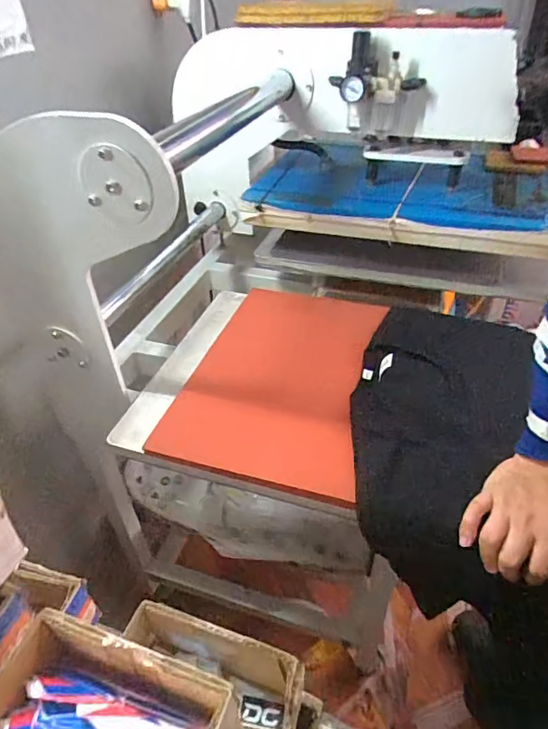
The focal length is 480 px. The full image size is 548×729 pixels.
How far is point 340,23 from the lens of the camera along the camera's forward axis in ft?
2.653

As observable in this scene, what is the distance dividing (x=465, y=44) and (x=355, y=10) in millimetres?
189

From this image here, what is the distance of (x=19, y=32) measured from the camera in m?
0.718

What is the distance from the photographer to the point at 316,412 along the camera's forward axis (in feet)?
2.158

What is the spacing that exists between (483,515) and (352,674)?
920 millimetres

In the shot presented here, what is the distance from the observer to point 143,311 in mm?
1137

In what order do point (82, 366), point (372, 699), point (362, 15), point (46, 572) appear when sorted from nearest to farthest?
point (46, 572) < point (82, 366) < point (362, 15) < point (372, 699)

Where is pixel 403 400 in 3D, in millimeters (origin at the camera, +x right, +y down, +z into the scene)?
(178, 50, 656)

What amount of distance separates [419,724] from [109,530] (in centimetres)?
84.7

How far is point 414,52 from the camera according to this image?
0.785 m

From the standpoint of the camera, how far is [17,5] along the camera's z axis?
0.703 m

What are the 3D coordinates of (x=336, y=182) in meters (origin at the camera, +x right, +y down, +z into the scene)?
(0.126, -0.368, 0.969)

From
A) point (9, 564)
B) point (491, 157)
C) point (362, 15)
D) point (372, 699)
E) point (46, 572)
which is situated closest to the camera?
point (9, 564)

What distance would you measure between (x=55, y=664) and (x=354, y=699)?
41.15 inches

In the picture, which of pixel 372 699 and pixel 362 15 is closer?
pixel 362 15

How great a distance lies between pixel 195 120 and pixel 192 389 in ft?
1.151

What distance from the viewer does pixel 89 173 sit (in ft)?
1.589

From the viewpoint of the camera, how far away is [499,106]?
0.859 metres

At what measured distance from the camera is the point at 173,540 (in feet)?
4.331

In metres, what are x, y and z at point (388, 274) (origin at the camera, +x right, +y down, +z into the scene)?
(0.228, -0.181, 0.960)

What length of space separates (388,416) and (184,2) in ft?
3.114

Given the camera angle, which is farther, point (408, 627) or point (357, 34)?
point (408, 627)
